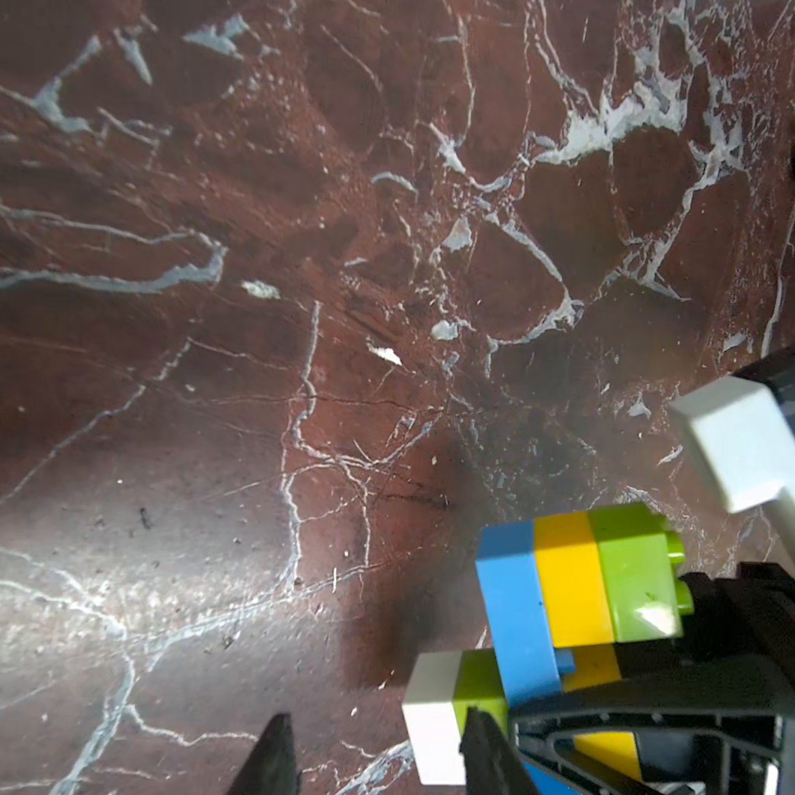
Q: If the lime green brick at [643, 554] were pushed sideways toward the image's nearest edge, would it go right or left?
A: right
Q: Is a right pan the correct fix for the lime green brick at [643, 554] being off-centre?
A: yes
